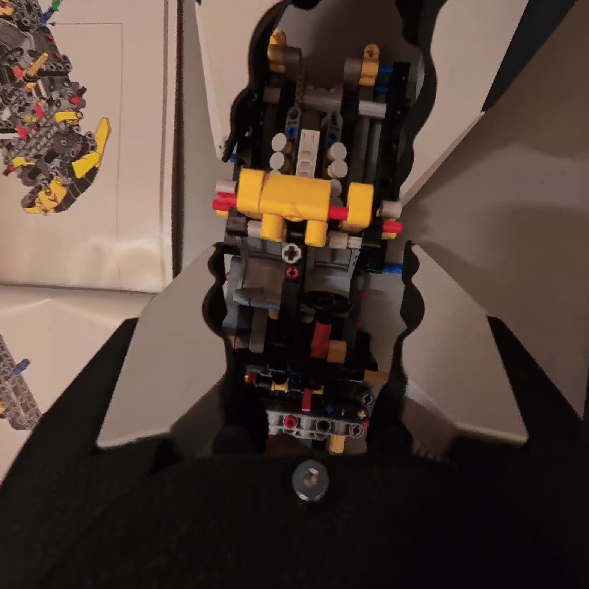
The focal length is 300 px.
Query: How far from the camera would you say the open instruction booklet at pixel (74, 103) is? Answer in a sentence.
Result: Looking through the camera, the open instruction booklet at pixel (74, 103) is about 171 mm away.
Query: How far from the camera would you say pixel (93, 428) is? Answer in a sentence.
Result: Looking through the camera, pixel (93, 428) is about 67 mm away.
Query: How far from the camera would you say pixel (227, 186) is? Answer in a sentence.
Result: Looking through the camera, pixel (227, 186) is about 125 mm away.
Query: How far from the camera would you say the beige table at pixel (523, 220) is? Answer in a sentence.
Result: Looking through the camera, the beige table at pixel (523, 220) is about 154 mm away.
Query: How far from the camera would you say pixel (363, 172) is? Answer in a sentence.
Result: Looking through the camera, pixel (363, 172) is about 157 mm away.
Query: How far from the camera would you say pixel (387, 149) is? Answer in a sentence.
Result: Looking through the camera, pixel (387, 149) is about 138 mm away.
